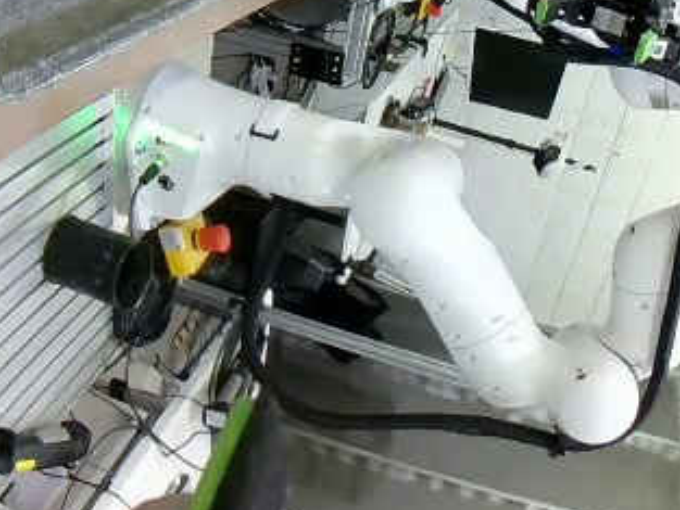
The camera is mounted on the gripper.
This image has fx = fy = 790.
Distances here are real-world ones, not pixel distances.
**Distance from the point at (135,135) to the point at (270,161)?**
Close to 0.17 m.

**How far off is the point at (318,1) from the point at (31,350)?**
It comes to 0.97 m.

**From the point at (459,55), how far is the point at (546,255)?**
It's about 1.43 m.

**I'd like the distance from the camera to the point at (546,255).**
3.98 m, roughly.

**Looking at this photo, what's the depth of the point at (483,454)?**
I'd say 3.32 m.

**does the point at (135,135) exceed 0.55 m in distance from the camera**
yep

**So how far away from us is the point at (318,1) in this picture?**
The camera is 1.54 m from the point at (318,1).

